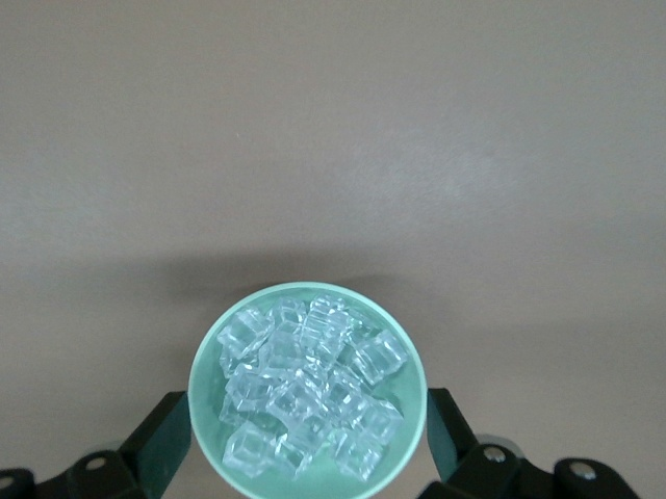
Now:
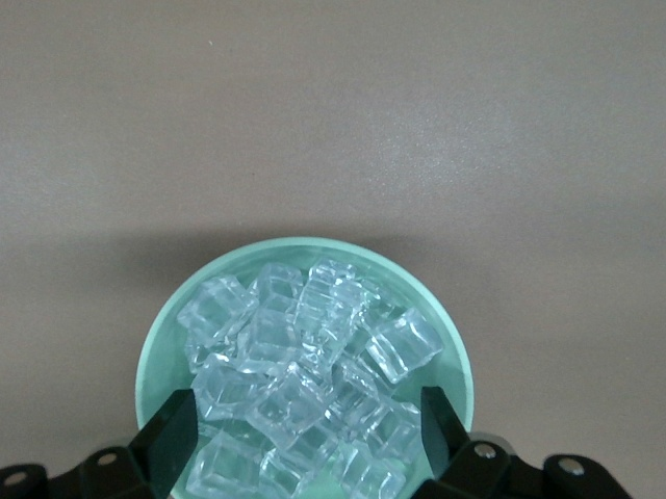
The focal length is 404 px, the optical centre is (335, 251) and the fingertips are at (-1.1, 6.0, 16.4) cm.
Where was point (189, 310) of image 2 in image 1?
[225, 332]
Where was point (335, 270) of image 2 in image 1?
[329, 302]
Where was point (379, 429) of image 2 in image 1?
[362, 420]
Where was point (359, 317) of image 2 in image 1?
[347, 337]
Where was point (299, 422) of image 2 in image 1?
[303, 412]
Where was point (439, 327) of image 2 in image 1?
[404, 345]
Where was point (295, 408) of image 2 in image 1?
[300, 402]
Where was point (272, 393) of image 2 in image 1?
[284, 391]
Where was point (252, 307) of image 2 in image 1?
[269, 329]
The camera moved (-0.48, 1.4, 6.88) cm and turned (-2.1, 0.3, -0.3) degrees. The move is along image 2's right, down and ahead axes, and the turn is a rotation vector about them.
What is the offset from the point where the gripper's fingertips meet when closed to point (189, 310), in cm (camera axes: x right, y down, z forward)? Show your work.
In image 1: (225, 332)
Lens distortion: small
Without the rotation = (225, 332) rotated by (2.1, -0.3, 0.3) degrees = (223, 316)
Disparity in x = 223 − 189 = 34 px
Pixels from centre = 223 − 335 = -112 px
Depth = (focal length × move right − pixels from centre × move ahead) / disparity = (404 × (-0.48) − (-112) × 6.88) / 34 = (-193.92 − (-770.56)) / 34 = 576.64 / 34 = 17.0 cm
Right of the camera = (x − centre x) × depth / focal length = (189 − 335) × 17.0 / 404 = -6.1 cm
Down from the camera = (y − centre y) × depth / focal length = (310 − 251) × 17.0 / 404 = 2.5 cm
From the fingertips = (right, down, depth) − fingertips = (-6.1, 2.5, 17.0) − (-1.1, 6.0, 16.4) = (-5.0, -3.5, 0.6) cm
Between the fingers? no
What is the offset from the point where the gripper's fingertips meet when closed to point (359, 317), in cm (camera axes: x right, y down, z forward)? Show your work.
In image 1: (347, 337)
Lens distortion: small, but there's too little parallax to triangulate reliably
Estimated depth ≈ 17.1 cm
Right of the camera = (x − centre x) × depth / focal length = (359 − 335) × 17.1 / 404 = 1.0 cm
Down from the camera = (y − centre y) × depth / focal length = (317 − 251) × 17.1 / 404 = 2.8 cm
From the fingertips = (right, down, depth) − fingertips = (1.0, 2.8, 17.1) − (-1.1, 6.0, 16.4) = (2.1, -3.2, 0.7) cm
Between the fingers? no
